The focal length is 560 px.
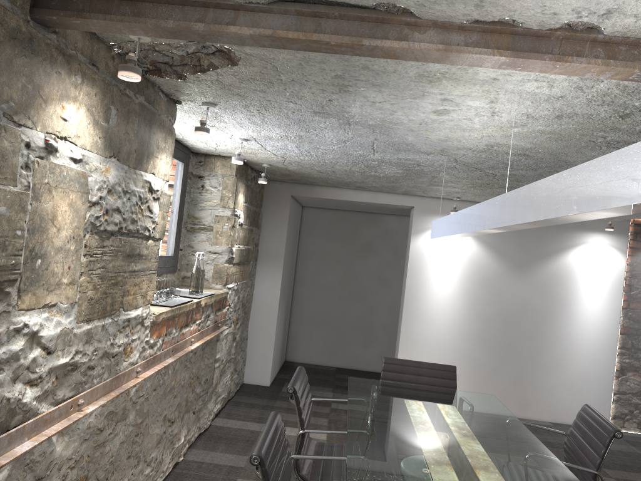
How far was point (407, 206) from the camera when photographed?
232 inches

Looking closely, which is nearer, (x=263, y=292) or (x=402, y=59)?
(x=402, y=59)

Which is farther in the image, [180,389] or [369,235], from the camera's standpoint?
[369,235]

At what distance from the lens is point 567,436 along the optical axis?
293 cm

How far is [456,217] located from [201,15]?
155cm

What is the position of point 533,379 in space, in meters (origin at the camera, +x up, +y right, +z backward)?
(-1.42, 2.16, -5.65)

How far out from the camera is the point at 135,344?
262cm

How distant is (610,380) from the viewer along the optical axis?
5614 mm

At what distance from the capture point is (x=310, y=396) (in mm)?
3006

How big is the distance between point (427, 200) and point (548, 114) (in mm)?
3443

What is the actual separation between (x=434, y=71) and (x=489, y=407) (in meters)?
2.01

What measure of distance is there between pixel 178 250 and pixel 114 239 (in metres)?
2.04

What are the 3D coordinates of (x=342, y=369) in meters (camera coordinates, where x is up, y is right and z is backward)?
(-1.63, 0.27, -7.02)

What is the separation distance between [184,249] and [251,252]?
3.37ft

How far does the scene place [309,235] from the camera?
23.6 ft

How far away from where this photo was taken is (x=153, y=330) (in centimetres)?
285

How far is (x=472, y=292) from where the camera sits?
5706mm

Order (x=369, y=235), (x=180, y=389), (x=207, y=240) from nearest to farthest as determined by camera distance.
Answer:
1. (x=180, y=389)
2. (x=207, y=240)
3. (x=369, y=235)

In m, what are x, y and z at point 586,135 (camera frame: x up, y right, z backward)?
(0.49, 1.24, -2.58)

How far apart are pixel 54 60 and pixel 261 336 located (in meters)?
4.40

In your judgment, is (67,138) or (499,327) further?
(499,327)

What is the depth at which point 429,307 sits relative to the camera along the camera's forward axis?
18.8 feet

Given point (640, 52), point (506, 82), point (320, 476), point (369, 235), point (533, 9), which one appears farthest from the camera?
point (369, 235)
